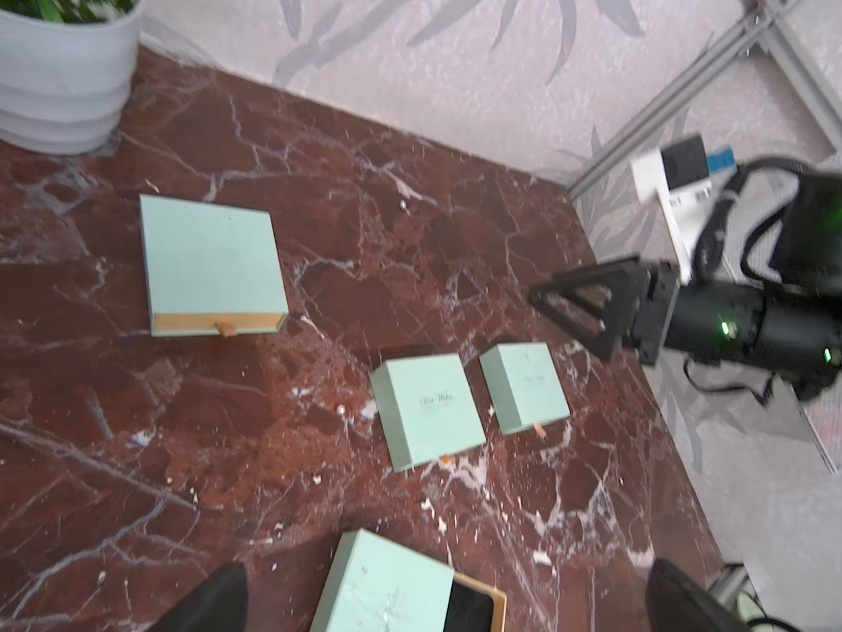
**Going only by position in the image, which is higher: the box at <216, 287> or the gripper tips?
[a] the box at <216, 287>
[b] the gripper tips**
a

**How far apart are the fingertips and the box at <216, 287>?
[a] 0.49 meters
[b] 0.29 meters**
b

